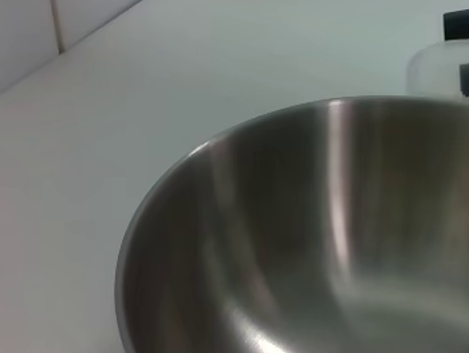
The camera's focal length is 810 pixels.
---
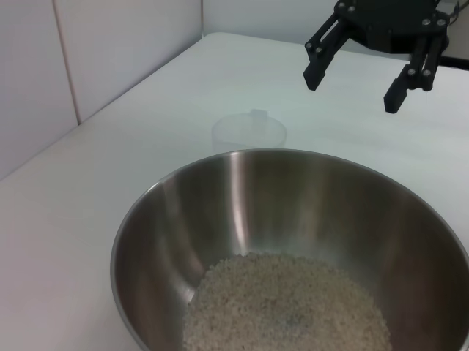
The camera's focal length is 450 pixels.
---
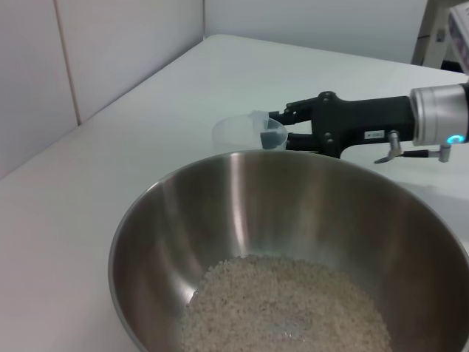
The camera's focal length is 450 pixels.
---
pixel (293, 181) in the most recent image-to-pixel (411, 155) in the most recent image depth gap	120 mm
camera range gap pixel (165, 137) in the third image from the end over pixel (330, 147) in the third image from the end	126 mm
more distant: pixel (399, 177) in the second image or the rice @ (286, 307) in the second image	pixel (399, 177) in the second image
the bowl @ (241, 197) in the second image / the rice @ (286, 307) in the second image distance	99 mm
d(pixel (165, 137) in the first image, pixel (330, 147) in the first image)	154 mm
